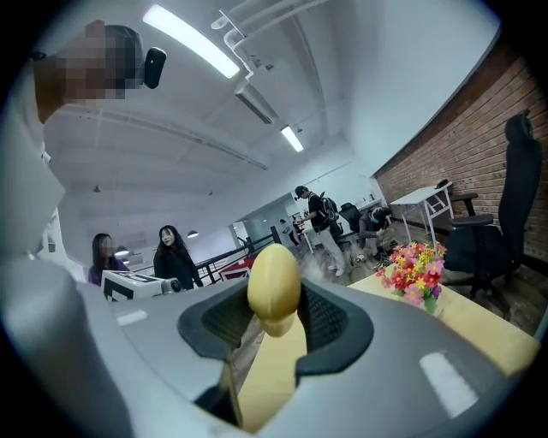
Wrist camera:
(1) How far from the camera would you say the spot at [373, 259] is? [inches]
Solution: 70.1 inches
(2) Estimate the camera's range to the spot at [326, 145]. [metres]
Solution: 3.838 metres
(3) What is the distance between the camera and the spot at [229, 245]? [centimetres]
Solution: 560.5 centimetres
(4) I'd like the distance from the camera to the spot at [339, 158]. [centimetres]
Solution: 370.4 centimetres
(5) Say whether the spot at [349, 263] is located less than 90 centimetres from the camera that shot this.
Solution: no
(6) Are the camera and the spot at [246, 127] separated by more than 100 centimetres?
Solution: yes
